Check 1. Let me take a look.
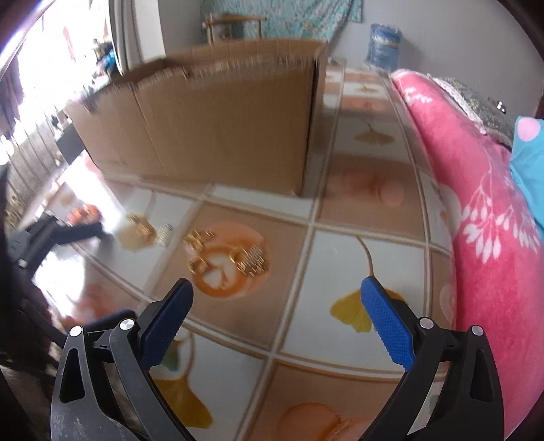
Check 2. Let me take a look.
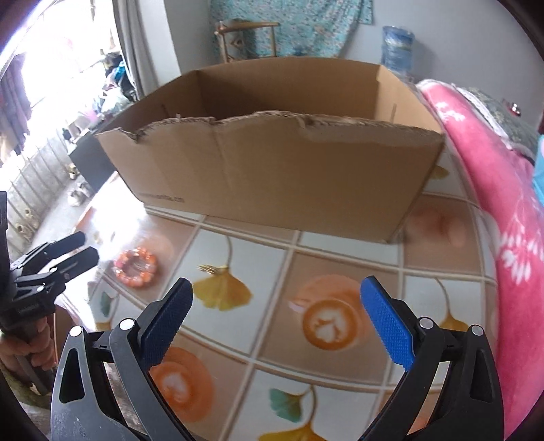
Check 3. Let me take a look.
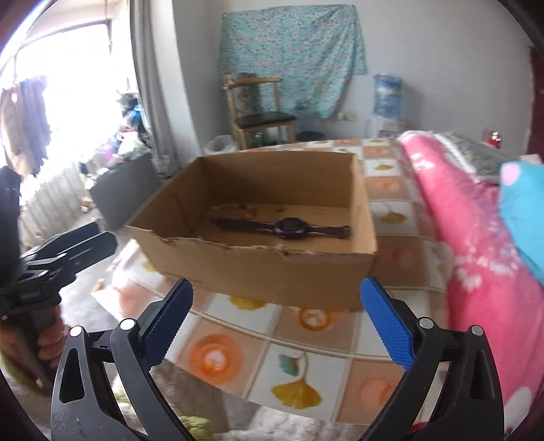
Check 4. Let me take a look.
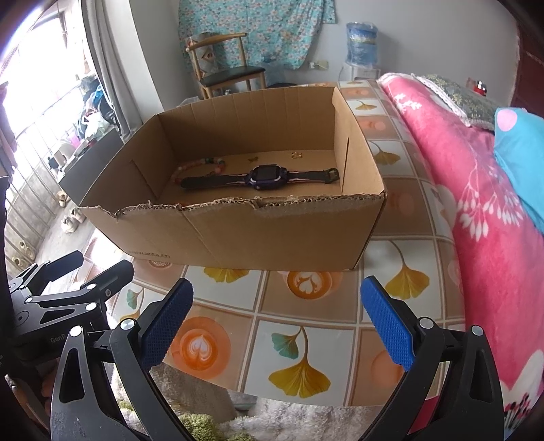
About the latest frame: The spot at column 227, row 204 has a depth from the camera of 12.3 cm.
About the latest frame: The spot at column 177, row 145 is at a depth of 32.1 cm.
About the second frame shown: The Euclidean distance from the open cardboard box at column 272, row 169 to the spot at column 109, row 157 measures 18.0 cm.
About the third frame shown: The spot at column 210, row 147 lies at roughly 156.7 cm from the camera.
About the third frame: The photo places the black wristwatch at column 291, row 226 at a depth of 32.6 cm.
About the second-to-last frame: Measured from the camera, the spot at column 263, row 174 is 35.3 cm away.
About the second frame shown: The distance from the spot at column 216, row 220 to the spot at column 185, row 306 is 11.2 cm.
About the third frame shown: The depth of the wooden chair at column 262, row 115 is 135.8 cm.
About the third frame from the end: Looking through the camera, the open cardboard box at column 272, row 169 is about 12.9 cm away.
